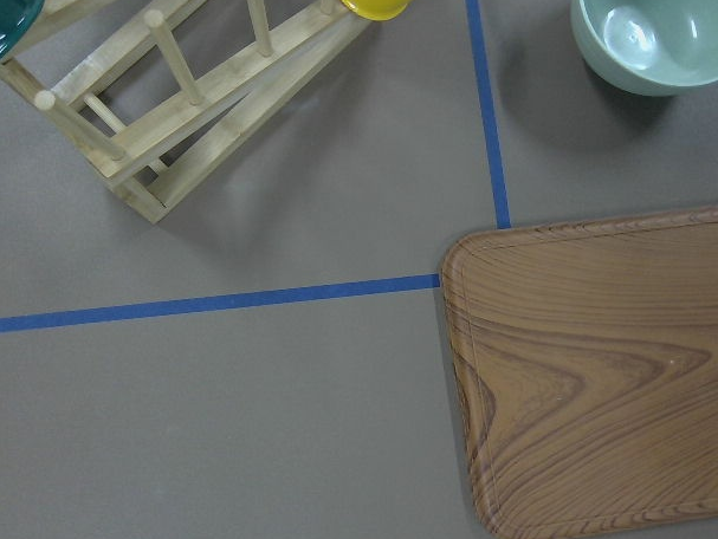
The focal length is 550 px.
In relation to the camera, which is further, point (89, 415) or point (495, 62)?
point (495, 62)

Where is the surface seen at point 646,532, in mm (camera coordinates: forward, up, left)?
(377, -182, -198)

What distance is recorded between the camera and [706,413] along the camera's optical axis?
15.03 inches

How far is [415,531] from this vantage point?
0.372m

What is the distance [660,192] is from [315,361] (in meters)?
0.288

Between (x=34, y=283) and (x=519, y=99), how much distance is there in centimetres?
38.2

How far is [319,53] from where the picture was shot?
1.331 ft

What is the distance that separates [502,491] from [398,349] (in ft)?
0.384

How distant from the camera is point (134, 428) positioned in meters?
0.376

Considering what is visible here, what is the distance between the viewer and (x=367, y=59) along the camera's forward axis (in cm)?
42.5

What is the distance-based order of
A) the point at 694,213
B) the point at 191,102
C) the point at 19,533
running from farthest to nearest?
the point at 694,213, the point at 19,533, the point at 191,102

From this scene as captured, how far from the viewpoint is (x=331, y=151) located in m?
0.413

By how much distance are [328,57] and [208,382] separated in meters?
0.253

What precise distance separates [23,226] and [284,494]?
0.266 metres

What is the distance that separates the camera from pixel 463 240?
396 mm

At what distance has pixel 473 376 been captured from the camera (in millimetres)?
379

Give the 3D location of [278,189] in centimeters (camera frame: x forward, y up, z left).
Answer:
(40.6, 5.9, 5.9)

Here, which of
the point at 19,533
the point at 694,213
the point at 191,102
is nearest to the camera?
the point at 191,102

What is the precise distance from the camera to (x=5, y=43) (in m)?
0.274

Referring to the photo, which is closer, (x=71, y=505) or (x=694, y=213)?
(x=71, y=505)

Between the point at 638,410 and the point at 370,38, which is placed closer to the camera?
the point at 638,410

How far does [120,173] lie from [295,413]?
0.193 meters

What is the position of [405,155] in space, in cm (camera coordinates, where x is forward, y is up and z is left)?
(41.4, 8.6, -3.5)
